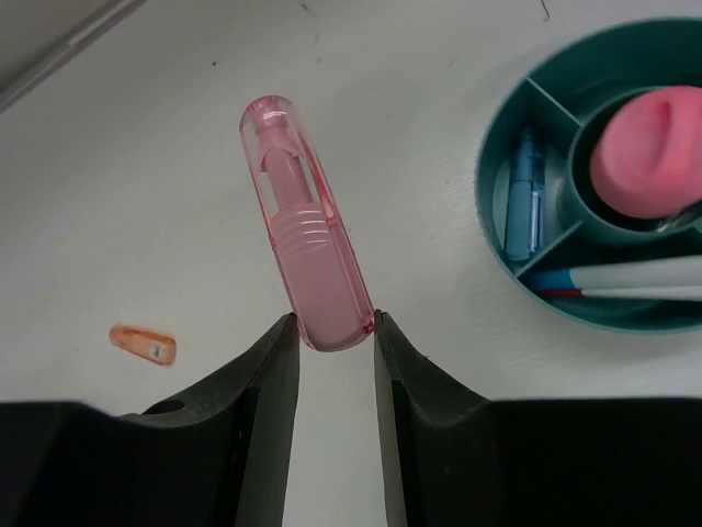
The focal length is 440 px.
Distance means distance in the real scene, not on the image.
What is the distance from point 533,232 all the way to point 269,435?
0.747 ft

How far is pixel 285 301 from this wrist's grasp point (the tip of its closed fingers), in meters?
0.236

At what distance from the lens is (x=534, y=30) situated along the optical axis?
12.16 inches

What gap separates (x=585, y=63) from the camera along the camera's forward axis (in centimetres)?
22.4

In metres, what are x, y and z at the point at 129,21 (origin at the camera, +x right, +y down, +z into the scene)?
(-0.243, -0.267, 0.466)

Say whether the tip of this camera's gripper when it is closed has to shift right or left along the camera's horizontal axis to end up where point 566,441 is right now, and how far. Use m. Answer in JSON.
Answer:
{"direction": "right", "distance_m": 0.021}

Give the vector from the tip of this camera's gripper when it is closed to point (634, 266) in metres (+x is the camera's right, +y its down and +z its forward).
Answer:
(0.144, -0.019, 0.063)

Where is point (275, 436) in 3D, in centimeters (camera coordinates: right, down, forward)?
(-1.7, 3.7, 9.3)

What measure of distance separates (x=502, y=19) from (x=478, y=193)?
0.570ft

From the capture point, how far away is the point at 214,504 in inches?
2.40

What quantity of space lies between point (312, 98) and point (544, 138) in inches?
7.81

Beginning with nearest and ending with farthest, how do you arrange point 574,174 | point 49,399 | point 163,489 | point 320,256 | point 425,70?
point 163,489
point 320,256
point 574,174
point 425,70
point 49,399

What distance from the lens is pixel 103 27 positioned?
0.485 meters

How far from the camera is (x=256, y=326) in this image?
1.277 ft

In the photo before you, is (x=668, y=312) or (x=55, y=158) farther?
(x=55, y=158)

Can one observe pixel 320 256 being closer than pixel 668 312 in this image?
Yes

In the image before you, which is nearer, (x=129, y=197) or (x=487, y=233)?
(x=487, y=233)

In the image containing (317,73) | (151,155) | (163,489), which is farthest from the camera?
(151,155)

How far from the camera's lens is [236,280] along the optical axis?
0.399 meters

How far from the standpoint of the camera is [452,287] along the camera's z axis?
0.324 m

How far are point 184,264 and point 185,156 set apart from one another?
107 mm

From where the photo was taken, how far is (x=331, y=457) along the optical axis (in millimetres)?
356

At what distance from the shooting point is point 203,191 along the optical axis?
41.8 cm

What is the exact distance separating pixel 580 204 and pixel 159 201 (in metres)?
0.389

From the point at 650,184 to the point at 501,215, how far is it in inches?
5.51

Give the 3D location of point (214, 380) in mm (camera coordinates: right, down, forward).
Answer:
(-29, 24, 89)

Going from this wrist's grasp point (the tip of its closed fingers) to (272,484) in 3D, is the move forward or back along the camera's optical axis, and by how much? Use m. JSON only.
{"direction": "back", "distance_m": 0.059}
